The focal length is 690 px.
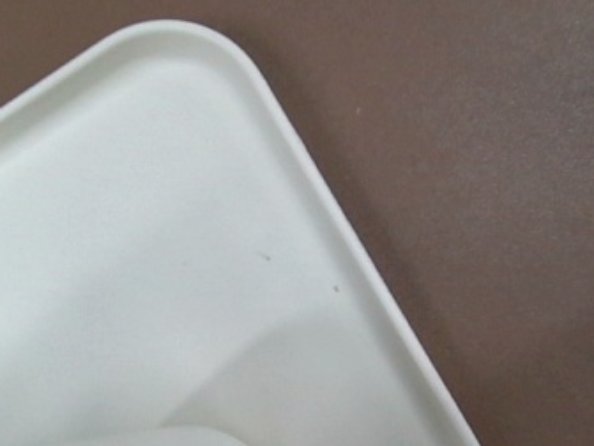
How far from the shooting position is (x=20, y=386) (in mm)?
206

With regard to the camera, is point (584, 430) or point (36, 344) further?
point (36, 344)

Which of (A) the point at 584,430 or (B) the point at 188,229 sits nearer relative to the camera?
(A) the point at 584,430

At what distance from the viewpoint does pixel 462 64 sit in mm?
198

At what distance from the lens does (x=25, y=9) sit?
222 millimetres

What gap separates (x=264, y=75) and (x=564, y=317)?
11.1 centimetres

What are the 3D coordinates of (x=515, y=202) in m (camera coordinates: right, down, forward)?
(0.061, -0.006, 0.191)

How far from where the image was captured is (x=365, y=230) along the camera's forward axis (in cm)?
19.7

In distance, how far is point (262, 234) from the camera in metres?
0.199

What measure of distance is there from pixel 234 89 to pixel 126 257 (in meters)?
0.059

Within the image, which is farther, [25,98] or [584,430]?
[25,98]

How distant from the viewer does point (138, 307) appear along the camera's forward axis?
202 mm

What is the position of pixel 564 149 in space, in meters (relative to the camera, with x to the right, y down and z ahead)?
(0.075, -0.020, 0.190)

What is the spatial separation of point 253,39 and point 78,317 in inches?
3.85

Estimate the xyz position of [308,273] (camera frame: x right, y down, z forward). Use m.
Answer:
(0.003, 0.015, 0.195)

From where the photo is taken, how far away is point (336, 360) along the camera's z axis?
0.627 ft

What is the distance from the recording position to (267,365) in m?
0.194

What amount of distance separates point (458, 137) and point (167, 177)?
3.36 inches

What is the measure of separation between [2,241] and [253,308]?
8.1 cm

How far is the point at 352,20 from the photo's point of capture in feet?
0.672

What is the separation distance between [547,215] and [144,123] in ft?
0.392
